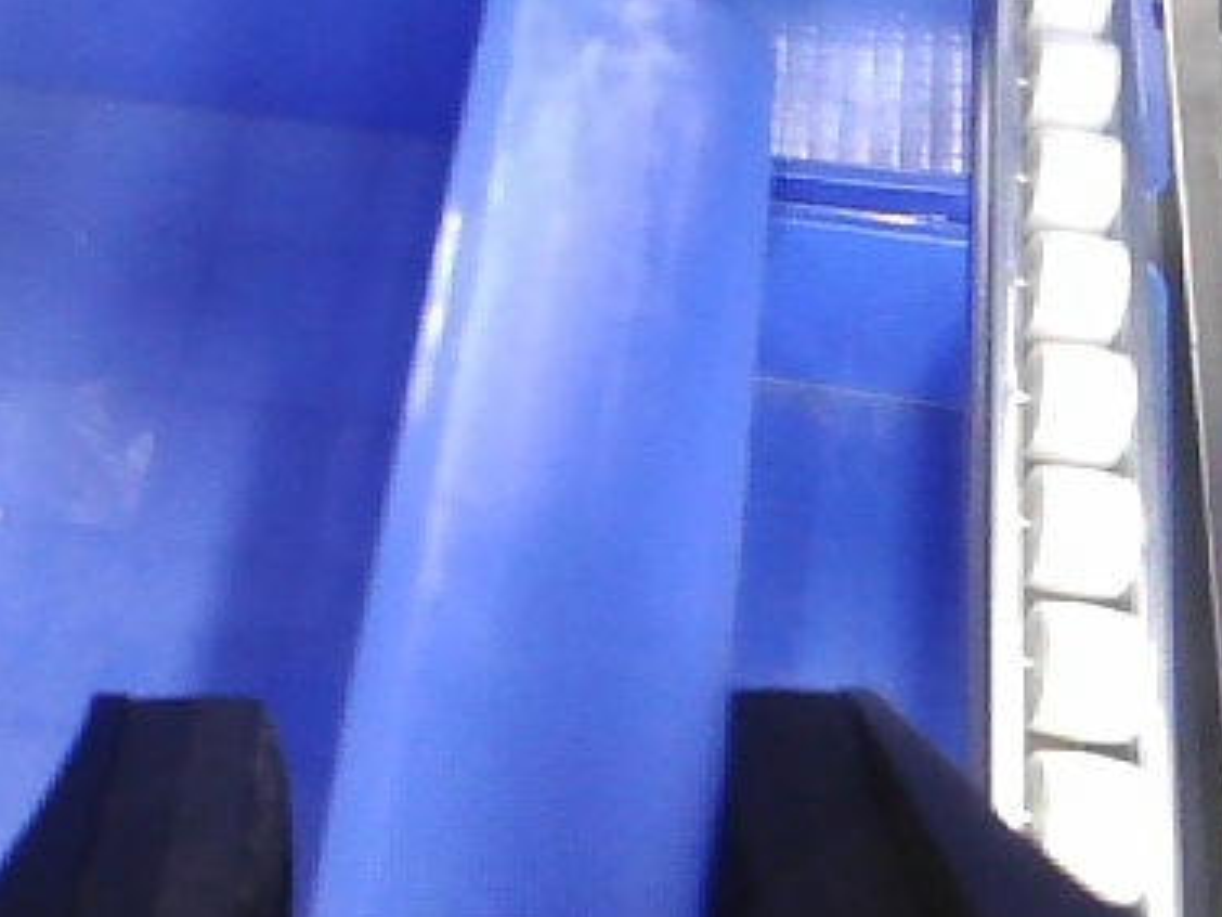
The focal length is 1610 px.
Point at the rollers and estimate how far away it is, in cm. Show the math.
Pixel: (1080, 378)
Opposite edges: (992, 334), (1145, 328)
Size in the image = sqrt((1145 - 992)^2 + (334 - 328)^2) = 153 px
True size ≈ 3.8 cm
Distance from the camera = focal length * true size / size in the image = 1610 * 3.8 / 153 = 40.0 cm
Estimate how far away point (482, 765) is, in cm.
9.7
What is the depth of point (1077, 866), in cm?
34.9
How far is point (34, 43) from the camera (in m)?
0.310
